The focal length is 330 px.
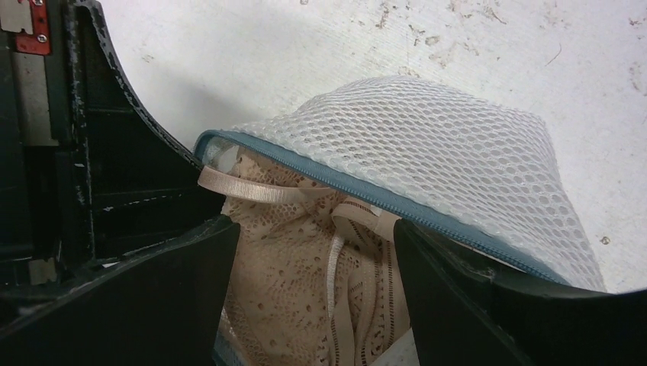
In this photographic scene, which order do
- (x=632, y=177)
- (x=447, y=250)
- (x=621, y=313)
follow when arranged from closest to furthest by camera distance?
1. (x=621, y=313)
2. (x=447, y=250)
3. (x=632, y=177)

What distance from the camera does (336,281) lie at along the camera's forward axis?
0.456 ft

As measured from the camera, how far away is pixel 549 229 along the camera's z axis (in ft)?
0.354

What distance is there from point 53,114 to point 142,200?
4.8cm

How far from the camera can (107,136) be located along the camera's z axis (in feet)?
0.415

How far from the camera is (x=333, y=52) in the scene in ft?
0.788

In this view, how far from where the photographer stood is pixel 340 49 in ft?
0.788

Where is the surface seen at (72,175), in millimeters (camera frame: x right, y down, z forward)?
(-89, -2, 117)

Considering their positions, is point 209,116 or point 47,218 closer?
point 47,218

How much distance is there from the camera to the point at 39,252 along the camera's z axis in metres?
0.107

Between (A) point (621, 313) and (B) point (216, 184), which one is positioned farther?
(B) point (216, 184)

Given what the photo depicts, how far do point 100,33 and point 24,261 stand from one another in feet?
0.262

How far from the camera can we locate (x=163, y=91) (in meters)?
0.246

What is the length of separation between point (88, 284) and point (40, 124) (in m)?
0.069

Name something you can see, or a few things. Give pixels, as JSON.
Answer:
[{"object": "beige lace bra", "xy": [297, 267]}]

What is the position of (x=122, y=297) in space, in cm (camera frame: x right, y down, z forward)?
(-3.9, 2.3, 6.5)

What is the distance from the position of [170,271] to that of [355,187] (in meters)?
0.062

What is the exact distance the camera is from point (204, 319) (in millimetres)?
110
